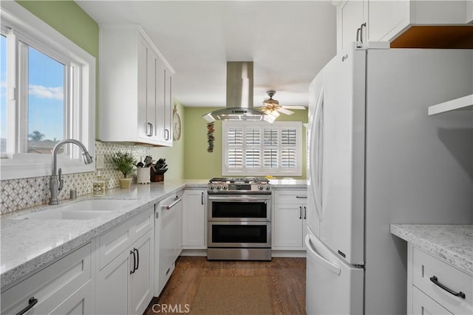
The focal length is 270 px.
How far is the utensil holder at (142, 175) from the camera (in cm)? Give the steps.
Edge pixels: (143, 167), (143, 184)
Real span ≈ 20.4 cm
Apparent span = 184 - 167 = 17 px
Depth = focal length × real span / apparent span = 270 × 20.4 / 17 = 324.0 cm
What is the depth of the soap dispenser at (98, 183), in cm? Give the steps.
Edge pixels: (99, 170), (99, 195)
Real span ≈ 20.9 cm
Apparent span = 195 - 170 = 25 px
Depth = focal length × real span / apparent span = 270 × 20.9 / 25 = 225.7 cm
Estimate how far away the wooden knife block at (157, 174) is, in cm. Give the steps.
Edge pixels: (152, 166), (152, 182)
Real span ≈ 20.2 cm
Apparent span = 182 - 166 = 16 px
Depth = focal length × real span / apparent span = 270 × 20.2 / 16 = 340.9 cm
